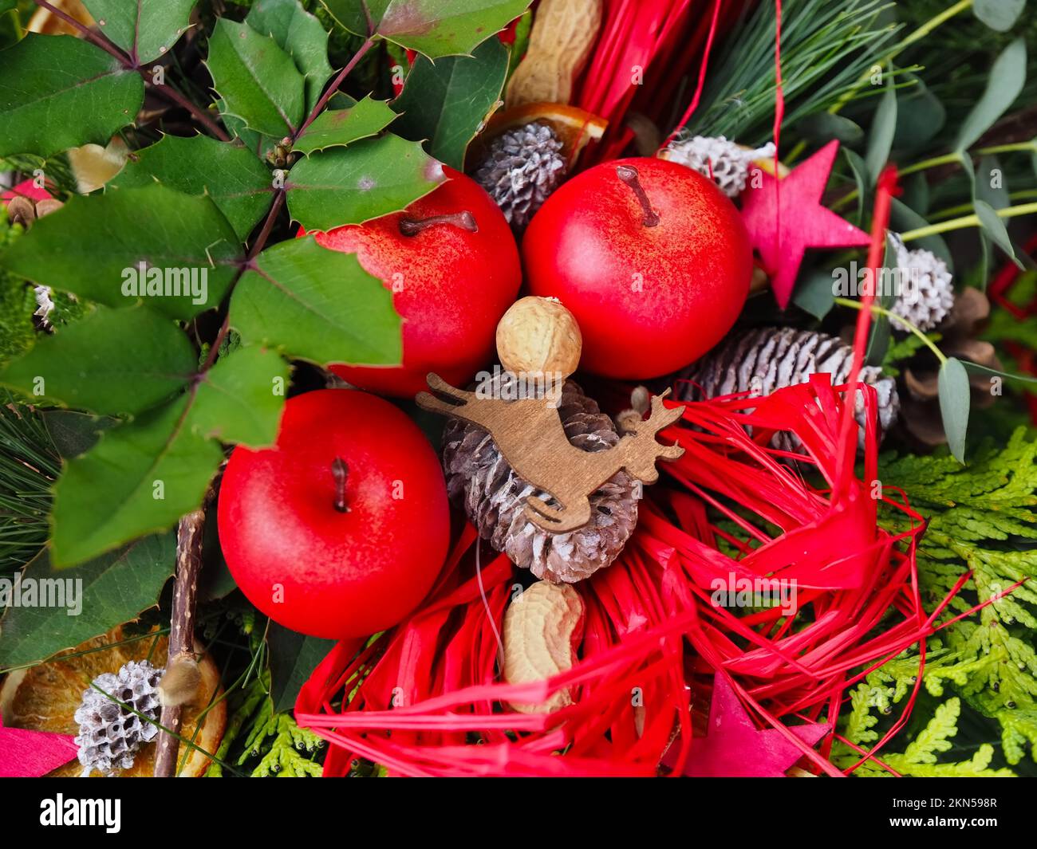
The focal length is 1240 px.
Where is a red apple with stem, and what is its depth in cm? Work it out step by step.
Pixel: (335, 515)
Edge pixels: (308, 634), (366, 393)
Size in pixels = sqrt((366 - 308)^2 + (634 - 393)^2) = 248 px
Actual size ≈ 4.0 cm
Depth = focal length * actual size / size in pixels = 1240 * 4.0 / 248 = 20.0 cm
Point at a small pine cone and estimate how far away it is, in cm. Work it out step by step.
Pixel: (784, 369)
Edge pixels: (680, 373), (894, 383)
Size in pixels = sqrt((894 - 680)^2 + (383 - 373)^2) = 214 px
Actual size ≈ 4.1 cm
Depth = focal length * actual size / size in pixels = 1240 * 4.1 / 214 = 23.8 cm
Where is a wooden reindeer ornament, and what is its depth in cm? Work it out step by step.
Pixel: (555, 451)
Edge pixels: (418, 406), (656, 478)
Size in pixels = sqrt((656 - 418)^2 + (478 - 406)^2) = 249 px
Actual size ≈ 4.2 cm
Depth = focal length * actual size / size in pixels = 1240 * 4.2 / 249 = 20.9 cm
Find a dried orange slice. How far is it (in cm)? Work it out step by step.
Pixel: (548, 114)
Edge pixels: (476, 137), (608, 123)
Size in pixels = sqrt((608 - 476)^2 + (137 - 123)^2) = 133 px
Actual size ≈ 2.5 cm
Depth = focal length * actual size / size in pixels = 1240 * 2.5 / 133 = 23.3 cm
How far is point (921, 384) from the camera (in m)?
0.262
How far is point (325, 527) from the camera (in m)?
0.195
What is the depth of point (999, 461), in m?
0.244
